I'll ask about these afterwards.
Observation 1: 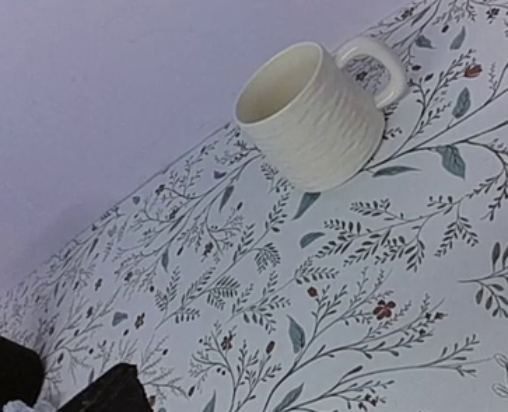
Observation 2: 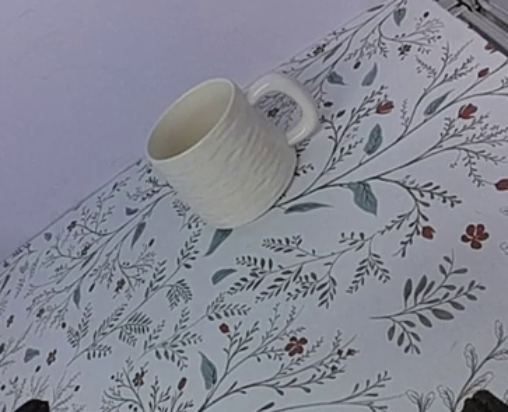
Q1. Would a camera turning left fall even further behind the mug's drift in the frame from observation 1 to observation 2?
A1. no

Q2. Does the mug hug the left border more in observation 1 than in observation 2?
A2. no

